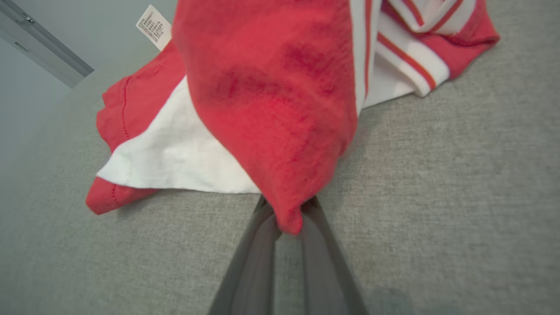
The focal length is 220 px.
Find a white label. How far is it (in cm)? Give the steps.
Position in the image: (152, 24)
Endpoints: (142, 14), (169, 41)
Apparent size = sqrt((169 - 142)^2 + (41 - 14)^2) = 38 px
Physical size: about 3.3 cm
Distance from the camera = focal length * physical size / apparent size = 220 * 3.3 / 38 = 19.1 cm
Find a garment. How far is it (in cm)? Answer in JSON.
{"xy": [286, 78], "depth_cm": 6.4}
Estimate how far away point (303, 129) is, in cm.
6.8
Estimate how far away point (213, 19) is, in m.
0.062
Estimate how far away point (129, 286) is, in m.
0.117
